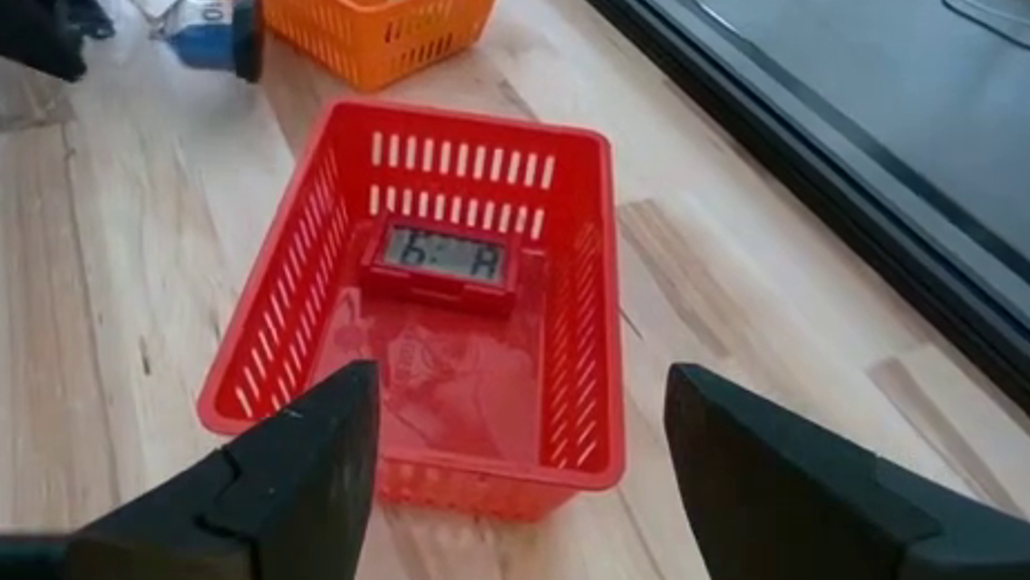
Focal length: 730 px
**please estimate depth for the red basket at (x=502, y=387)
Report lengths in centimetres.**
Approximately 26.8 centimetres.

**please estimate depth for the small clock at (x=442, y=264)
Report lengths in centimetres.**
Approximately 29.1 centimetres.

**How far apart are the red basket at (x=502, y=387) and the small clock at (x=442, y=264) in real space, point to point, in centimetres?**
Approximately 5.6 centimetres.

